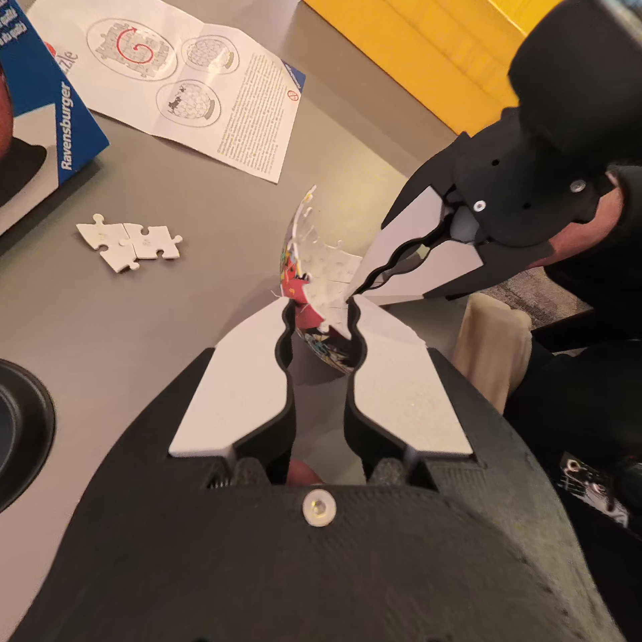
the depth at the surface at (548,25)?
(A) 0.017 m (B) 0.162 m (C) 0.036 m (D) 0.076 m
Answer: D
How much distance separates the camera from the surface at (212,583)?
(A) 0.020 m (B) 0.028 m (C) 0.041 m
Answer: C
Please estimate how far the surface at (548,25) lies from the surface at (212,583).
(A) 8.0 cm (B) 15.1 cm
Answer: B
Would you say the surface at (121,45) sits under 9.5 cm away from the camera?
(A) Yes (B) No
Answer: B
